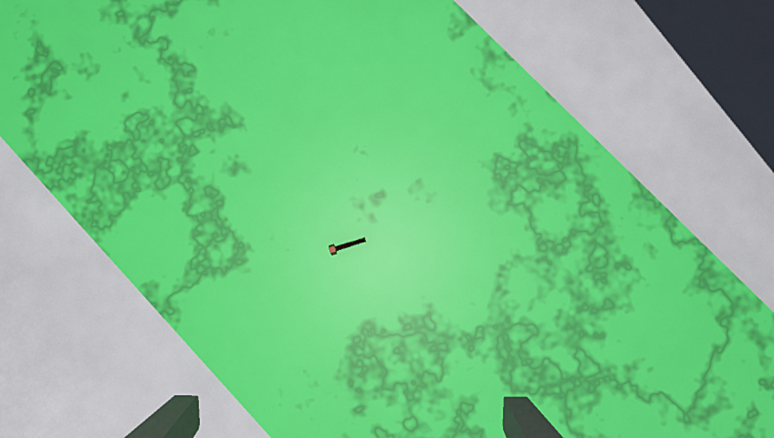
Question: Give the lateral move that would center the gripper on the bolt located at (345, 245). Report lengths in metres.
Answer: 0.016 m to the left

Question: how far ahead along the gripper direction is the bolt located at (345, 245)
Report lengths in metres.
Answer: 0.187 m

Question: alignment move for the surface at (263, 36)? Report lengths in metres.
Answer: 0.075 m to the left / 0.153 m up

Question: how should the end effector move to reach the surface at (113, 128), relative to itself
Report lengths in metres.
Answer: 0.176 m to the left / 0.090 m up / 0.213 m forward

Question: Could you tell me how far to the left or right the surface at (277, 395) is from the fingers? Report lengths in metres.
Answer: 0.060 m to the left

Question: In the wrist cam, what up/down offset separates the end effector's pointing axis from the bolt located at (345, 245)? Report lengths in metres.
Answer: 0.013 m up

